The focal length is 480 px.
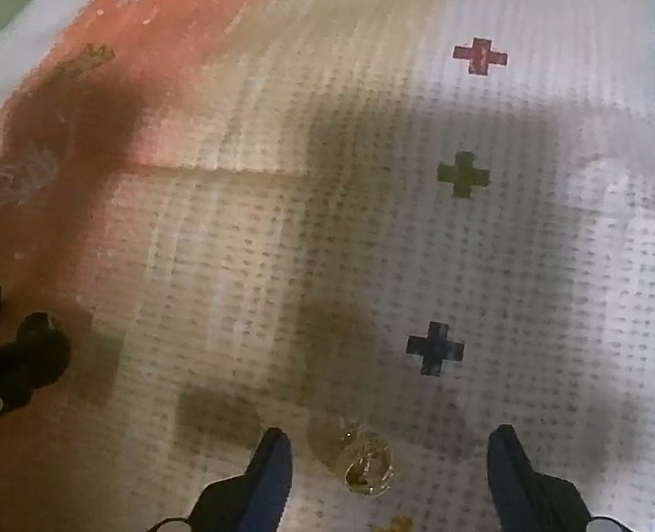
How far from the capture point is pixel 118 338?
0.15 meters

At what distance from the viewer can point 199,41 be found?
19.8cm

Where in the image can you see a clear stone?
(365, 465)

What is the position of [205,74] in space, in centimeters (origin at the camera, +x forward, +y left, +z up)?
(18.8, 5.3, 8.1)

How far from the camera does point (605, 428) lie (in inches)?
4.36

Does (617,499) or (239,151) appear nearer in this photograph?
(617,499)

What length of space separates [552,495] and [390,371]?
2.48 inches

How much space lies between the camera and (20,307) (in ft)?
0.53

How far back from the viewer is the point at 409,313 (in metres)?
0.14

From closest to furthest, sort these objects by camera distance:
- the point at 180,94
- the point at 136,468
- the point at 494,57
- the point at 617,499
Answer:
the point at 617,499, the point at 136,468, the point at 494,57, the point at 180,94

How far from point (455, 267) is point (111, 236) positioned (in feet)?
0.40

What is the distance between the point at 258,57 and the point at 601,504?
0.656 ft

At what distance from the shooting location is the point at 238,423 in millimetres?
133

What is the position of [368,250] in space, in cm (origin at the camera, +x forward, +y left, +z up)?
(14.5, -1.2, 0.5)

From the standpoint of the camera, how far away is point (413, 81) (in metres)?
0.17

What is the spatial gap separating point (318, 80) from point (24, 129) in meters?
0.15

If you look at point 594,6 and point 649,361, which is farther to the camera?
point 594,6

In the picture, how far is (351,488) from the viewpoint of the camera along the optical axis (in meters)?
0.12
